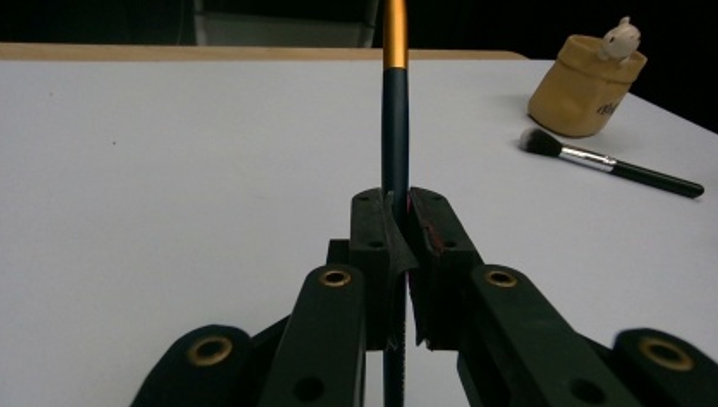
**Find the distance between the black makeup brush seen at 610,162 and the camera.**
0.312 meters

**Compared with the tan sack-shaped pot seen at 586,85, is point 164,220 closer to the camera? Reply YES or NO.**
YES

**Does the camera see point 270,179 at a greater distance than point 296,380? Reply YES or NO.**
YES

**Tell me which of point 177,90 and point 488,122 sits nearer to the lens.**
point 177,90

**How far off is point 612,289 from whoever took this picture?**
0.210 meters

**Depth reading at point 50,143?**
0.217 meters

